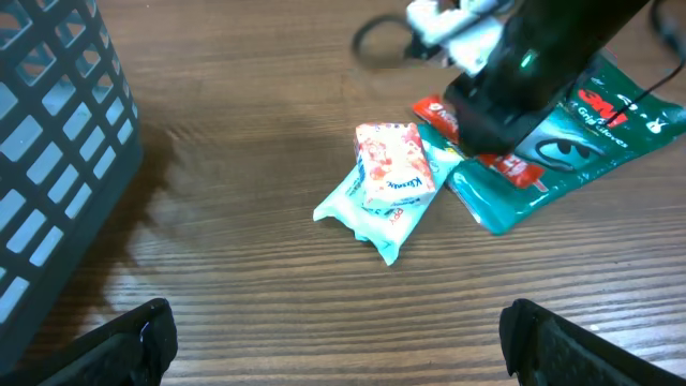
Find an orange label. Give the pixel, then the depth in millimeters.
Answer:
(437, 114), 369 millimeters

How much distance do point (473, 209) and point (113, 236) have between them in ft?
1.05

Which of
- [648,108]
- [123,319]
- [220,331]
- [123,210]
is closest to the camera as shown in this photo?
[123,319]

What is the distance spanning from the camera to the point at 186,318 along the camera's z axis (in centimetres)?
26.0

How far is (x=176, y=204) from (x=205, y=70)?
0.630ft

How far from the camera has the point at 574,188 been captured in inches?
13.46

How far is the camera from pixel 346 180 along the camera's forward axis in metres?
0.31

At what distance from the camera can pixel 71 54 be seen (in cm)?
21.8

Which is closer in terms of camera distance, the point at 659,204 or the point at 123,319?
the point at 123,319

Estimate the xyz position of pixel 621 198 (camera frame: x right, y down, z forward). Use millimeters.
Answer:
(278, 4, 344)

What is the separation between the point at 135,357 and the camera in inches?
3.09

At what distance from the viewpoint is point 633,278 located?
298 millimetres

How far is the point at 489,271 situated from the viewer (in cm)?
29.5

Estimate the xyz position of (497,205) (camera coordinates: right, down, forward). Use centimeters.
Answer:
(14.0, 1.1, 31.9)

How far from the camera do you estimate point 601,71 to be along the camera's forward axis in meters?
0.43

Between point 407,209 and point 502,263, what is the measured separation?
3.79 inches

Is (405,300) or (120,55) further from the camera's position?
(120,55)

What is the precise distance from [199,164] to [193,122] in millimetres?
59
